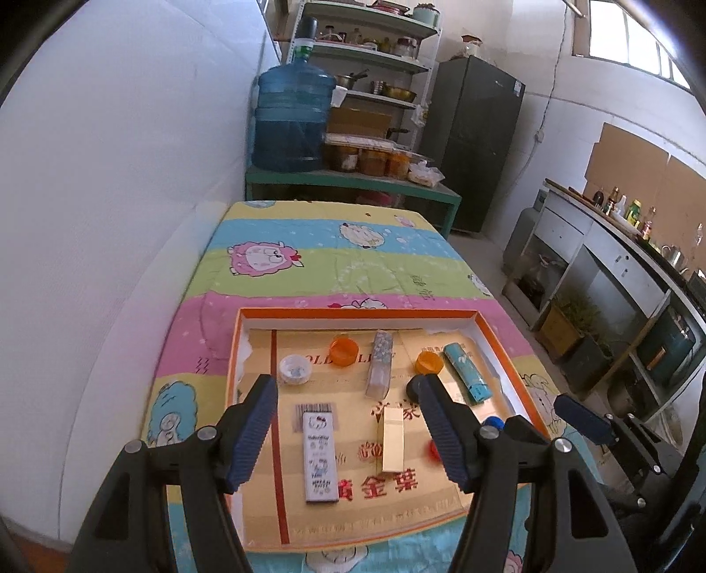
The camera is separated from the gold lighter located at (x=393, y=439) by twenty centimetres.
The distance from the camera to the shallow orange-rimmed tray located at (x=353, y=313) is thirty centimetres.
In camera coordinates, the white patterned lighter located at (x=320, y=454) has a depth of nineteen centimetres.
The cloth-covered table located at (x=336, y=247) is at a depth of forty-seven centimetres.
The teal lighter located at (x=466, y=373) and the dark fridge located at (x=481, y=137) sit about two hundred two centimetres from each other.
The depth of the teal lighter located at (x=466, y=373) is twenty-eight centimetres.
From where the picture was taken, the dark fridge located at (x=481, y=137) is about one hundred fifty-four centimetres away.
